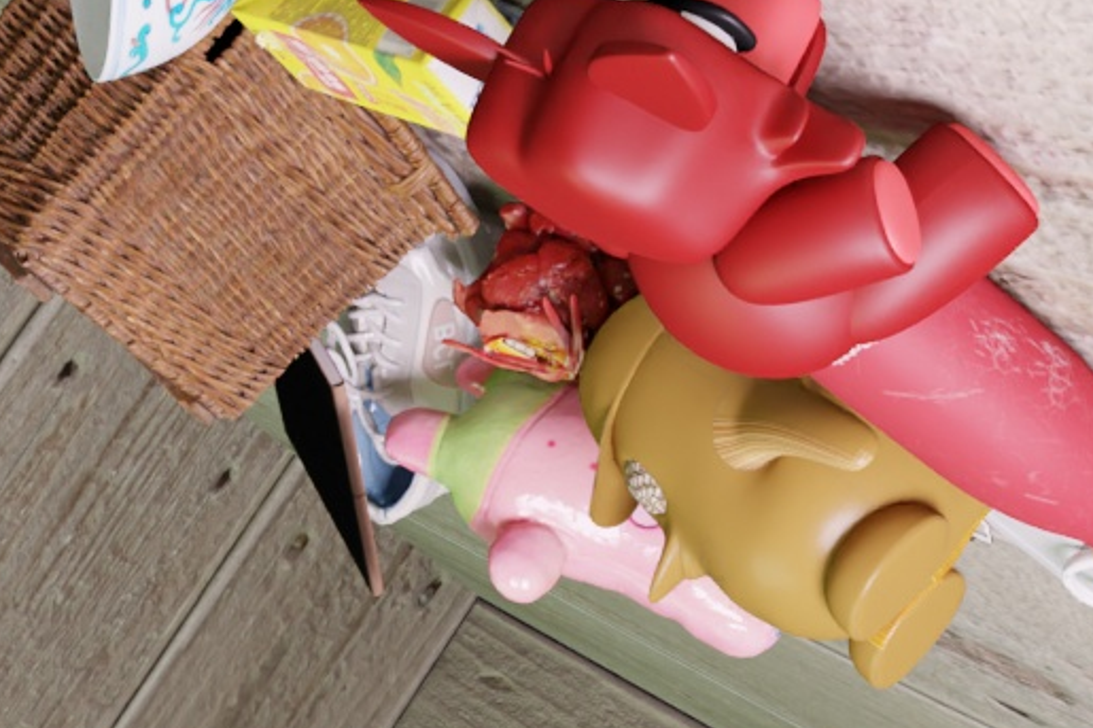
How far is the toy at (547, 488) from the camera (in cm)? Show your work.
Opposite edges: (499, 375), (740, 658)
Real size ≈ 20.3 cm
Apparent size = √((740 - 499)² + (658 - 375)²) = 372 px
Focal length ≈ 1950 px
Distance = focal length × real size / apparent size = 1950 × 20.3 / 372 = 106.4 cm
